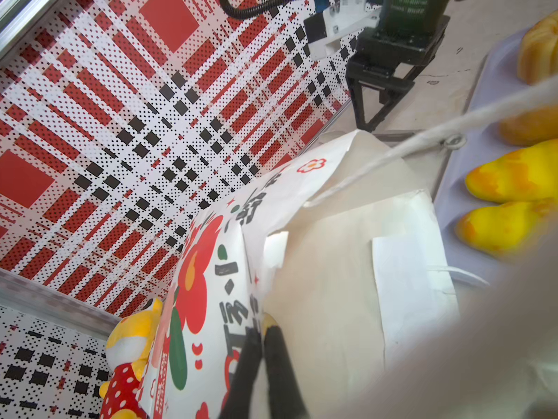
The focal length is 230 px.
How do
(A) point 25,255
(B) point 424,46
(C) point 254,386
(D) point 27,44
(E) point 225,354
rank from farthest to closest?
(A) point 25,255 → (D) point 27,44 → (B) point 424,46 → (E) point 225,354 → (C) point 254,386

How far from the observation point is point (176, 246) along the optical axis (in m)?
0.544

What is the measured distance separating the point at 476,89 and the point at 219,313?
437mm

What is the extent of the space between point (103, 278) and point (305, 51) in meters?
0.644

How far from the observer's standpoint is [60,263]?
0.437 meters

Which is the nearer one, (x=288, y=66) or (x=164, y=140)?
(x=164, y=140)

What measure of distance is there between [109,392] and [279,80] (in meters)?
0.615

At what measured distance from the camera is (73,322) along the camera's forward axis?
17.74 inches

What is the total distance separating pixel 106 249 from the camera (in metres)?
0.472

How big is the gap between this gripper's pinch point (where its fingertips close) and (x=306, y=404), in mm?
97

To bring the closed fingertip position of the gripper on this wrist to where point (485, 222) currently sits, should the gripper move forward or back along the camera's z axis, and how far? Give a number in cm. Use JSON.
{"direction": "forward", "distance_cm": 13.1}

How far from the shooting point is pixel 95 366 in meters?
0.444

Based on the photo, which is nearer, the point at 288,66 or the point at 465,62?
the point at 465,62

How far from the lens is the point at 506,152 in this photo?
282 mm

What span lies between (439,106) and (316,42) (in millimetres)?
229

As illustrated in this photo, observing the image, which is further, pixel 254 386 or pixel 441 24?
pixel 441 24

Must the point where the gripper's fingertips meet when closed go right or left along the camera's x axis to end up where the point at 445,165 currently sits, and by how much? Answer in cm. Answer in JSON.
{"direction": "right", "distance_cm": 22.3}

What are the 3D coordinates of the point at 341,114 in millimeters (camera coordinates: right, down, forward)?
(141, -203, 545)

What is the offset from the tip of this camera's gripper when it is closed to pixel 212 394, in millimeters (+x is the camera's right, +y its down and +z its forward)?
(-24, 29, 13)

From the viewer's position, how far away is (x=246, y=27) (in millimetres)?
449

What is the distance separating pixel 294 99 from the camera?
0.557 m

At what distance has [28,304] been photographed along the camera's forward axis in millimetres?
400

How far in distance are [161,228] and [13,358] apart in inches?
11.51

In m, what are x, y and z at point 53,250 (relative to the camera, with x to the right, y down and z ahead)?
(-0.434, 0.073, 0.423)

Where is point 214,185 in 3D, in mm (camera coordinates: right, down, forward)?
(-150, -53, 538)

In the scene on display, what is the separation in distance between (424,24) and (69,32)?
47.0 cm

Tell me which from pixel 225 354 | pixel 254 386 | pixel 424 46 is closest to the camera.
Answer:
pixel 254 386
